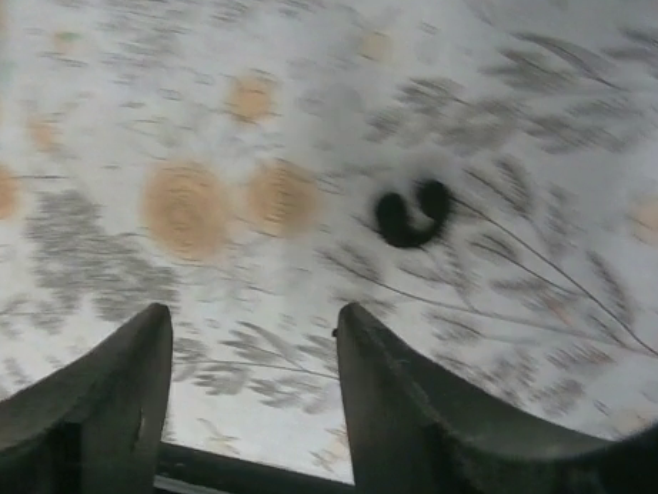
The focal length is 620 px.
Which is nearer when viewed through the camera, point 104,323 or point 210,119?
point 210,119

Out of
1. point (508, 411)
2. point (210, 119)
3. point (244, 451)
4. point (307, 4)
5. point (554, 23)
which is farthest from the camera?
point (244, 451)

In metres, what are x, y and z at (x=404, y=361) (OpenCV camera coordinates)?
(0.012, 0.019, 0.106)

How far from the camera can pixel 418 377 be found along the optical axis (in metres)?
0.10

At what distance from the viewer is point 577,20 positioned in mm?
186

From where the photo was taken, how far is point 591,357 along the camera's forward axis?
20.9 centimetres

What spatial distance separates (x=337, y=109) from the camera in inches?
8.46

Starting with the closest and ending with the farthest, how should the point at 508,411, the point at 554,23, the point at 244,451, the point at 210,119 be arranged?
the point at 508,411 < the point at 554,23 < the point at 210,119 < the point at 244,451

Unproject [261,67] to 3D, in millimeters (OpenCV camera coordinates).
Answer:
(-25, -64, 220)

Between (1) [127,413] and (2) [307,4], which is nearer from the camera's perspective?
(1) [127,413]

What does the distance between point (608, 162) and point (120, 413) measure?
6.33 inches

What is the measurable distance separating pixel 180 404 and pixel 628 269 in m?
0.18

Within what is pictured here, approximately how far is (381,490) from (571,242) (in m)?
0.13

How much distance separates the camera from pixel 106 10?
0.23 meters

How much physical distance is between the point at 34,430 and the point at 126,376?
2.6cm

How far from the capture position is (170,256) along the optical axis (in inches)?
9.96

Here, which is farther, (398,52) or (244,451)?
(244,451)

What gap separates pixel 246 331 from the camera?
24.9 centimetres

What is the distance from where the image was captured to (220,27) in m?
0.22

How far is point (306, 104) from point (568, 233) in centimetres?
9.6

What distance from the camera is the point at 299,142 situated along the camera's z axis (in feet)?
0.73

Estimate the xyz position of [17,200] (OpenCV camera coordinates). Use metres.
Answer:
(-0.146, -0.022, 0.273)

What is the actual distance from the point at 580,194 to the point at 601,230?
13 millimetres
